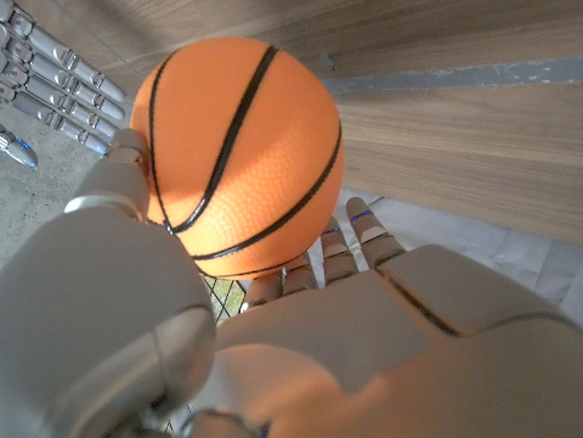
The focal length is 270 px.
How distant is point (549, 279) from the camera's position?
1.176 feet

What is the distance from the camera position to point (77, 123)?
279 millimetres

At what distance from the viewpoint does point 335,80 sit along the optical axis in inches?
10.94

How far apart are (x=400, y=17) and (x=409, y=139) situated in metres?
0.137

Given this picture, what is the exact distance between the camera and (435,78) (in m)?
0.228

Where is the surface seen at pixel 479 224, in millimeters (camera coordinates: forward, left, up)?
(415, -257, -8)

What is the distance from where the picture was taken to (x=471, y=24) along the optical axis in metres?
0.181

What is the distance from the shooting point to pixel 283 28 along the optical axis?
0.797 ft

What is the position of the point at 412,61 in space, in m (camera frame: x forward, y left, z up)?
(0.222, -0.089, 0.109)

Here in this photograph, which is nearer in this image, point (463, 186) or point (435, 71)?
point (435, 71)

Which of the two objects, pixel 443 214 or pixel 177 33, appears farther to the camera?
pixel 443 214

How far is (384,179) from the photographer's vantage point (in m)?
0.430

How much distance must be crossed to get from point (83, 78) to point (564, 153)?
44.8 cm

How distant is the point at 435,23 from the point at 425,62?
31 millimetres

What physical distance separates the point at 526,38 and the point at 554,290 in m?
0.296

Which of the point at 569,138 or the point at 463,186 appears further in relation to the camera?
the point at 463,186

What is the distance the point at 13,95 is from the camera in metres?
0.242
